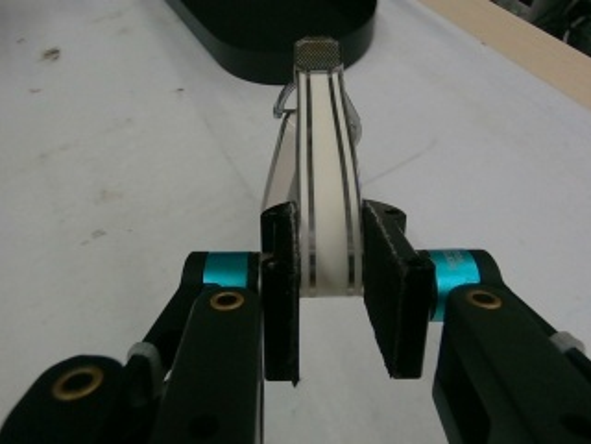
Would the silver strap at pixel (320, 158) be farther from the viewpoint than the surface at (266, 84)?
No
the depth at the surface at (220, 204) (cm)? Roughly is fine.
26 centimetres
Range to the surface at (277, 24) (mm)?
380 millimetres
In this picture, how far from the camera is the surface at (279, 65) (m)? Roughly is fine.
0.31 metres
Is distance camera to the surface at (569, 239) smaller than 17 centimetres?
No
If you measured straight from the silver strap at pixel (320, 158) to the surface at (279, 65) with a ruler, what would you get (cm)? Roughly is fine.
24 centimetres
